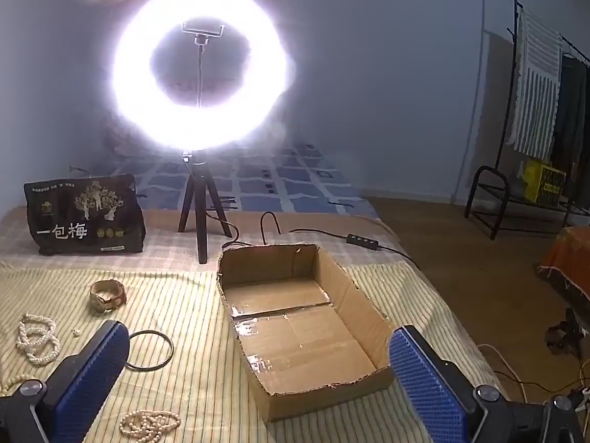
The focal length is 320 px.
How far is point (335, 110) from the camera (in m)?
1.723
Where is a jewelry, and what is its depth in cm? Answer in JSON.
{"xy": [147, 425], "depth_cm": 26.8}
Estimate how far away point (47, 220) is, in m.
0.510
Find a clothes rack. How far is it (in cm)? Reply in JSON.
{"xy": [502, 192], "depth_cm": 153.9}
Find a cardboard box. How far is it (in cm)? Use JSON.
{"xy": [312, 338], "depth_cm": 39.8}
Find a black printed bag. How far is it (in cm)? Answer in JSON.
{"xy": [82, 215], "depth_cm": 52.6}
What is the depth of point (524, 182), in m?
1.511
